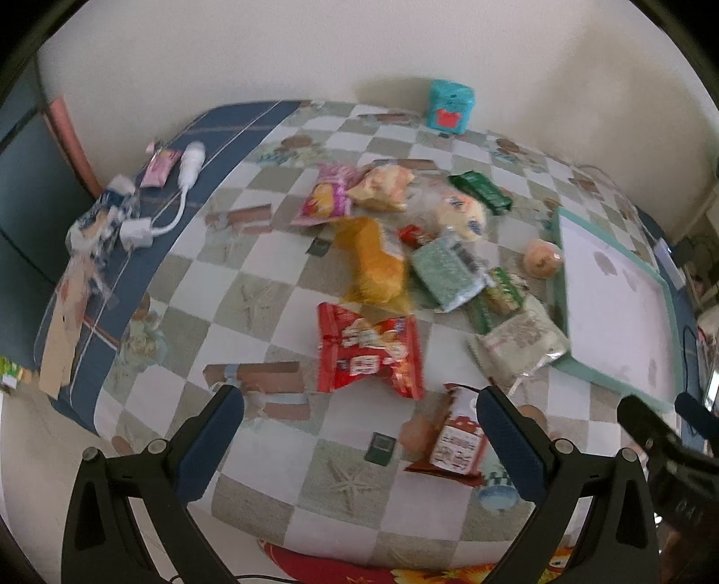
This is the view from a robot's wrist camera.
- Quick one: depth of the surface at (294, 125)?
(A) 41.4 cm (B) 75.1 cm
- (A)
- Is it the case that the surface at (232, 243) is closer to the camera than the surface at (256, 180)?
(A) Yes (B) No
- (A)
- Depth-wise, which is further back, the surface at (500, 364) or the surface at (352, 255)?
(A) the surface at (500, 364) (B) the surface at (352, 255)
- (B)
